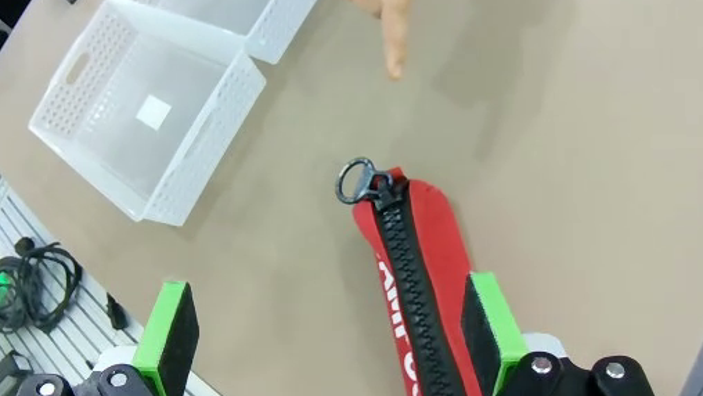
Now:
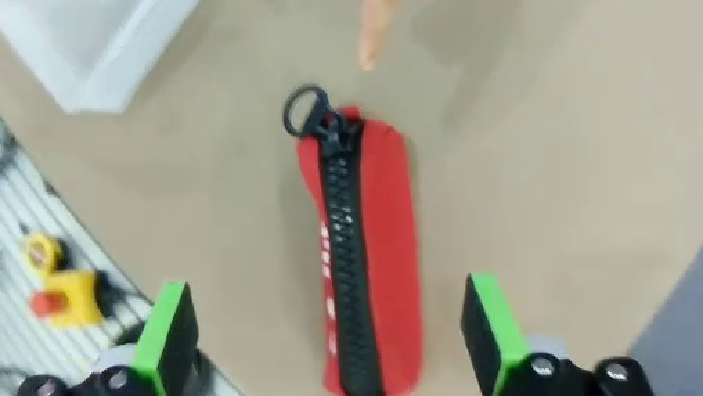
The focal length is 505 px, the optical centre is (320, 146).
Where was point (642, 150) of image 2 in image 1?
[666, 155]
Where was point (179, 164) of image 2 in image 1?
[244, 263]
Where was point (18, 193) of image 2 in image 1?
[84, 332]
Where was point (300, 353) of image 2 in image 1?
out of view
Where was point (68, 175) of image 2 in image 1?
[136, 291]
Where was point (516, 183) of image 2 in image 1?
[560, 214]
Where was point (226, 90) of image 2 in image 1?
[281, 190]
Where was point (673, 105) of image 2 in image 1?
[682, 109]
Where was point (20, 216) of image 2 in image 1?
[86, 354]
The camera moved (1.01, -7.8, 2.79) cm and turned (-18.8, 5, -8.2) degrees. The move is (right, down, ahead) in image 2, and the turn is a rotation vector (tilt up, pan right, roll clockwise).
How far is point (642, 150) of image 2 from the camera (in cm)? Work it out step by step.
Same point in image 1: (666, 155)
Lens distortion: too large to triangulate
Depth by eye ≈ 35.6 cm
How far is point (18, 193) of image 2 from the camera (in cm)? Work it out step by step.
Same point in image 1: (84, 332)
Lens distortion: too large to triangulate
Depth by eye ≈ 69.9 cm
